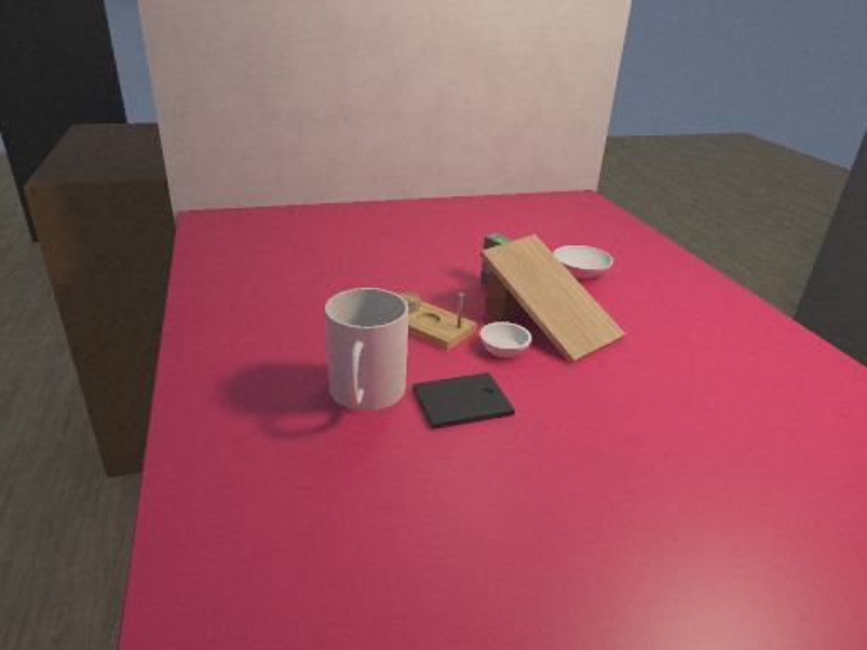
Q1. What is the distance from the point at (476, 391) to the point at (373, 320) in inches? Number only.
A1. 6.0

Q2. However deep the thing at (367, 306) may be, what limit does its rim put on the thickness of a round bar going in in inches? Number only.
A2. 3.5

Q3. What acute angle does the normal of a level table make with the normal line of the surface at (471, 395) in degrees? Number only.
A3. 0

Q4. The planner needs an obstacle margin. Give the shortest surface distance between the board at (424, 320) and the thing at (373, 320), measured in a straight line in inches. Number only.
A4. 3.4

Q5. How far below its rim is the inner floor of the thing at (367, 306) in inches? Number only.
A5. 4.1

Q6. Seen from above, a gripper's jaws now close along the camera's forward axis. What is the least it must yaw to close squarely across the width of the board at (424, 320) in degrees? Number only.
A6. 37

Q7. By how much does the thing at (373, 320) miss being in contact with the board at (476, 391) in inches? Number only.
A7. 0.3

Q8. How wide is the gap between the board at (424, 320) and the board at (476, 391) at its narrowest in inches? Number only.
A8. 2.8

